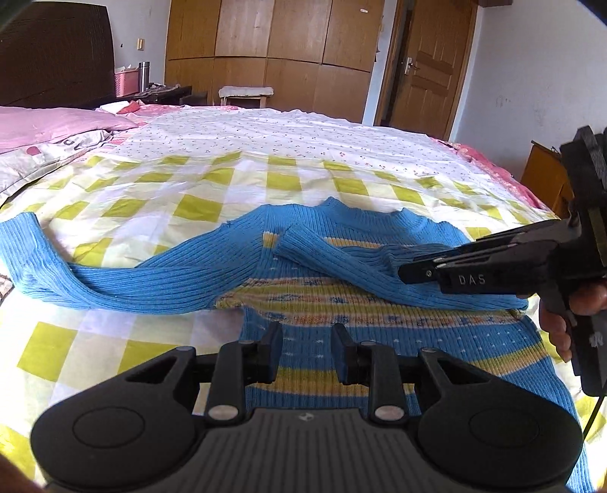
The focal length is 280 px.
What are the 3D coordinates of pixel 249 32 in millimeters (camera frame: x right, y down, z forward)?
(-440, -1824, 1640)

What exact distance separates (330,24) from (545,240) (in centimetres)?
240.9

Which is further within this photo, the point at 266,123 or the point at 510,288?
the point at 266,123

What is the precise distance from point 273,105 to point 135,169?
1.940 metres

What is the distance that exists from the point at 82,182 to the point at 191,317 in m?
0.422

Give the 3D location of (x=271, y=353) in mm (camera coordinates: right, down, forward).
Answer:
(-13, 35, 104)

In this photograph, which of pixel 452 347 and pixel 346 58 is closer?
pixel 452 347

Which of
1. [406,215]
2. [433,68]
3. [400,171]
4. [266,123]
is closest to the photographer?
[406,215]

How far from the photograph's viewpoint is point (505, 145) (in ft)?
6.530

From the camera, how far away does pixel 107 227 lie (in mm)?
289

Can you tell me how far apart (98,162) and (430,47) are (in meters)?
3.023

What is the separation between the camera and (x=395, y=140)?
2.982 ft

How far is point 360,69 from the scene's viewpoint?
6.294 ft

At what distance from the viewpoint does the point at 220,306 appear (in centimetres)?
21.9

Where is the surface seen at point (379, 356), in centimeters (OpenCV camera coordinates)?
(2.5, 3.1, 8.9)

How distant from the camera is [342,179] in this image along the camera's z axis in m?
0.495

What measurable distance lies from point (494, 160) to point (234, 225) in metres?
2.825

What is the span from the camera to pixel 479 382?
69 mm

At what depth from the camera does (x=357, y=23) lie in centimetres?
163.2

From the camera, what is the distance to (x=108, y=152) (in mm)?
572

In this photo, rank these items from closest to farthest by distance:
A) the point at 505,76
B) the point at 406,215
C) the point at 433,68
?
the point at 406,215 → the point at 505,76 → the point at 433,68

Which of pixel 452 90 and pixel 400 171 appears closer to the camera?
pixel 400 171

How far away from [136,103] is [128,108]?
2.87 inches
